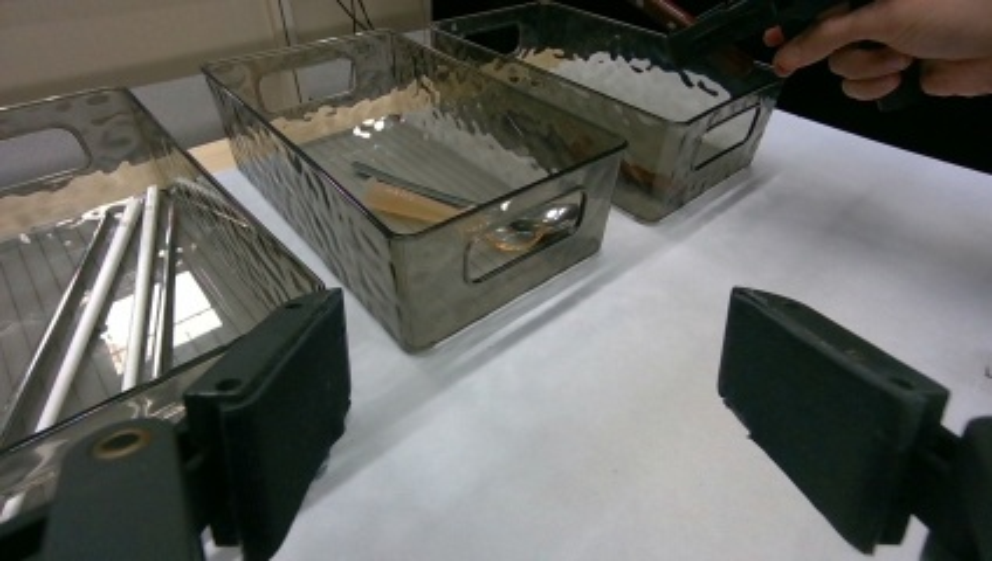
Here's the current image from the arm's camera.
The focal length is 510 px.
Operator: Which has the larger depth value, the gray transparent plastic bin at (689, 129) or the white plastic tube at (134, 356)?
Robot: gray transparent plastic bin
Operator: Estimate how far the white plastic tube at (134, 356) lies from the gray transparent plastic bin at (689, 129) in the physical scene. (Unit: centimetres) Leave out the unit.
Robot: 33.1
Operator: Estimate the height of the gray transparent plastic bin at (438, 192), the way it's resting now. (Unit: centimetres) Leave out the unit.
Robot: 7.6
